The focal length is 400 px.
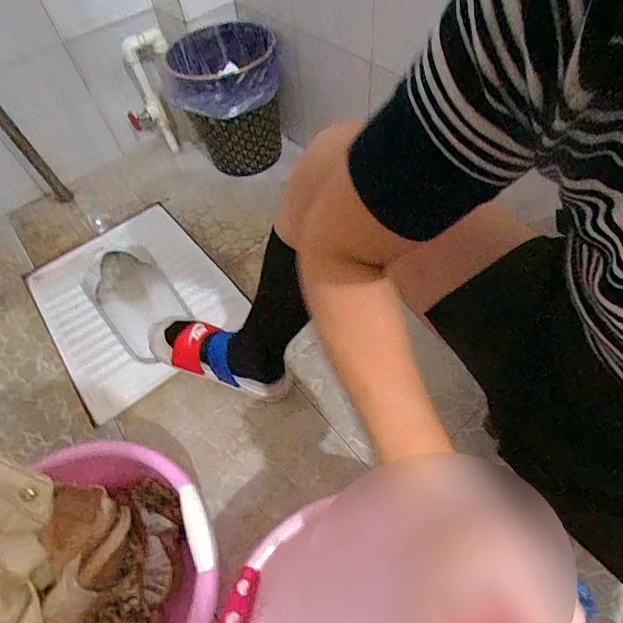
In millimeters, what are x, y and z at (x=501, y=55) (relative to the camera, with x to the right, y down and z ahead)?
(85, -114, 179)

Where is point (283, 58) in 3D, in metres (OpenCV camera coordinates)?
(-0.058, -0.536, 0.848)

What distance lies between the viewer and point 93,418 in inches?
29.37

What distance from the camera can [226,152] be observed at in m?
0.979

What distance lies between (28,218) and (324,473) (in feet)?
3.121

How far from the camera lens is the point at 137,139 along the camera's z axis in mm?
1164

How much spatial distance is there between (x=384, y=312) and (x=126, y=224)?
2.895ft

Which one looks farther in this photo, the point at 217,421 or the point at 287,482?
the point at 217,421

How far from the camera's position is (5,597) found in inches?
18.92

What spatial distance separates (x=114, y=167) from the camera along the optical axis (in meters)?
1.038

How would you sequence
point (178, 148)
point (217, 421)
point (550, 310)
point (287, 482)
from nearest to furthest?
1. point (550, 310)
2. point (287, 482)
3. point (217, 421)
4. point (178, 148)

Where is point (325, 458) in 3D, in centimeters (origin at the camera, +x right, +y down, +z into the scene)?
(2.3, 24.5, 66.6)

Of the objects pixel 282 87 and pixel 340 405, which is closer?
pixel 340 405

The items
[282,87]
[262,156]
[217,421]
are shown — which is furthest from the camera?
[262,156]

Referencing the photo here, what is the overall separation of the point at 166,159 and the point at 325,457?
86.6 cm

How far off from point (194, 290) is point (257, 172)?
373 millimetres

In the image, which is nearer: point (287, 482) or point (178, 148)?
point (287, 482)

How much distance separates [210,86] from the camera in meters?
0.799

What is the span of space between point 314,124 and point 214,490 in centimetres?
92.9

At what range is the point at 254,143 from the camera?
3.197 ft

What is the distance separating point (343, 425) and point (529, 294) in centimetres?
37.9

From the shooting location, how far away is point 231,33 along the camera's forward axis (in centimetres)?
92.0

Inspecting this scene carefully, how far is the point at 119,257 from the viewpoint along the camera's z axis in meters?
0.997
